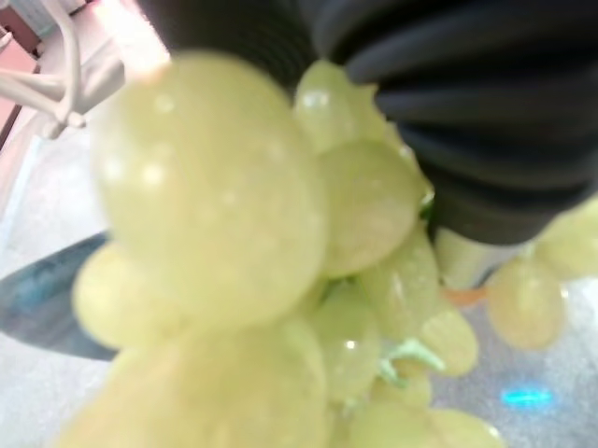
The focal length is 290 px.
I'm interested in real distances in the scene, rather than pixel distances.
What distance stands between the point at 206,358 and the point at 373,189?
51 millimetres

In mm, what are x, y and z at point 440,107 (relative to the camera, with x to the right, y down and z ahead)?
(21, -21, 47)

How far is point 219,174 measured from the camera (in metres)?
0.046

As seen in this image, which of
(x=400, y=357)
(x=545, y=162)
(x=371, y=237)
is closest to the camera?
(x=545, y=162)

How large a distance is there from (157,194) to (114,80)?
1.298ft

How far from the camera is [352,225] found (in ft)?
0.213

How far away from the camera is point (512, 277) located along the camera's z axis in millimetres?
98

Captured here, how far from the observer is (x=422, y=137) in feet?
0.175

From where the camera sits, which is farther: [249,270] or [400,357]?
[400,357]

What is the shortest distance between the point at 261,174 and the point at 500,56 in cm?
3.7

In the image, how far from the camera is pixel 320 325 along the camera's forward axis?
7.5 centimetres

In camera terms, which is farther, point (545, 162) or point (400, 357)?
point (400, 357)

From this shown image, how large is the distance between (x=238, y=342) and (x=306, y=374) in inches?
0.73

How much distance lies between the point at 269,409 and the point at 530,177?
0.066 meters

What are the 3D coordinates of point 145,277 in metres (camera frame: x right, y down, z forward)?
(-0.033, 0.007, 0.059)

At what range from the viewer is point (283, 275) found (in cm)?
6.0

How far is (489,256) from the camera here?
70 millimetres

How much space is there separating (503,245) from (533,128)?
0.101 feet

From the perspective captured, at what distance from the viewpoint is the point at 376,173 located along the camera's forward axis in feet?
0.216

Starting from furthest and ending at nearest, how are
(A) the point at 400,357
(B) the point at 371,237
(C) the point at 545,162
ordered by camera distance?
(A) the point at 400,357 > (B) the point at 371,237 > (C) the point at 545,162

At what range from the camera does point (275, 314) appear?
6.4 centimetres

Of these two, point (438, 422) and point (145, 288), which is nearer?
point (145, 288)

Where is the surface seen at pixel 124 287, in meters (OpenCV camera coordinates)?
(-0.039, 0.010, 0.062)
